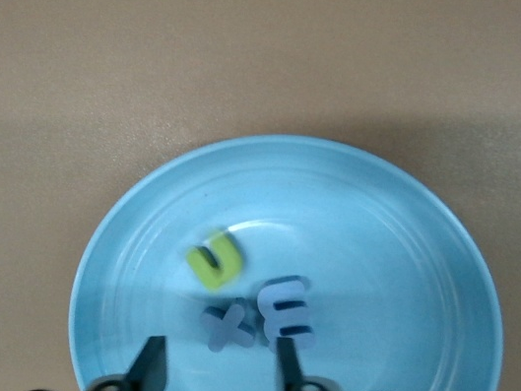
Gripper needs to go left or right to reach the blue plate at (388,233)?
right
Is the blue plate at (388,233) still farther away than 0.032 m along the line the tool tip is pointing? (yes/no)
no
